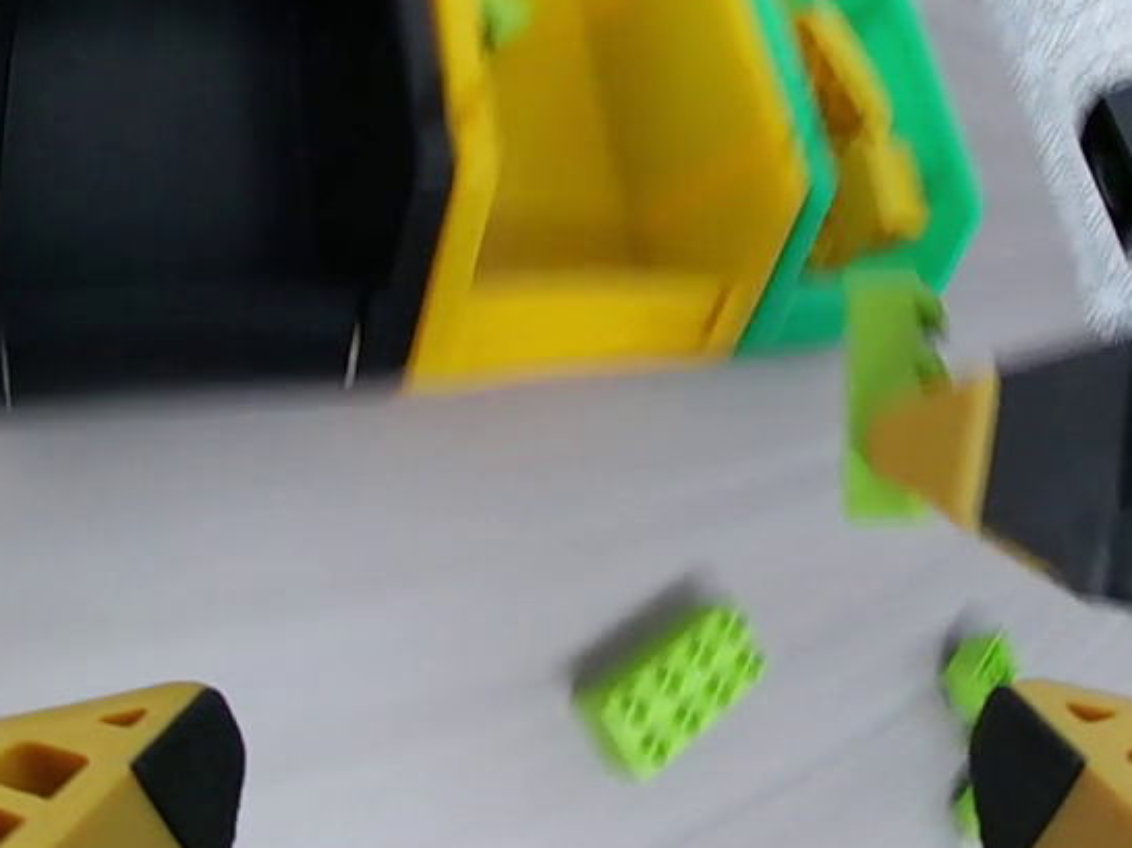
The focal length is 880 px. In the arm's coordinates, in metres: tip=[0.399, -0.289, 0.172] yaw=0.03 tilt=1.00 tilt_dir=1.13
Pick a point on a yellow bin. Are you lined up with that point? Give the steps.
Yellow bin: pixel (552, 328)
Spot straight below the gripper: (243, 688)
Gap right in the picture: about 0.065 m
Gap up in the picture: about 0.103 m
Picture right, in the arm's axes = (cos(yaw), sin(yaw)) = (cos(0.03), sin(0.03)) = (1.000, 0.030)
Picture up, in the arm's axes = (-sin(yaw), cos(yaw)) = (-0.030, 1.000)
Move = gap right * picture right + gap up * picture up = 0.065 * (1.000, 0.030) + 0.103 * (-0.030, 1.000) = (0.062, 0.105) m
Target = tip + move = (0.399, -0.289) + (0.062, 0.105) = (0.461, -0.184) m
Length of the move = sqrt(0.062^2 + 0.105^2) = 0.122 m
Lined up (within 0.02 m)? 0.122 >= 0.02, so no
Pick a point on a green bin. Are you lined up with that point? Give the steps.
Green bin: pixel (946, 173)
Spot straight below the gripper: (243, 688)
Gap right in the picture: about 0.234 m
Gap up in the picture: about 0.200 m
Picture right, in the arm's axes = (cos(yaw), sin(yaw)) = (cos(0.03), sin(0.03)) = (1.000, 0.030)
Picture up, in the arm's axes = (-sin(yaw), cos(yaw)) = (-0.030, 1.000)
Move = gap right * picture right + gap up * picture up = 0.234 * (1.000, 0.030) + 0.200 * (-0.030, 1.000) = (0.228, 0.207) m
Target = tip + move = (0.399, -0.289) + (0.228, 0.207) = (0.627, -0.082) m
Length of the move = sqrt(0.228^2 + 0.207^2) = 0.308 m
Lined up (within 0.02 m)? 0.308 >= 0.02, so no
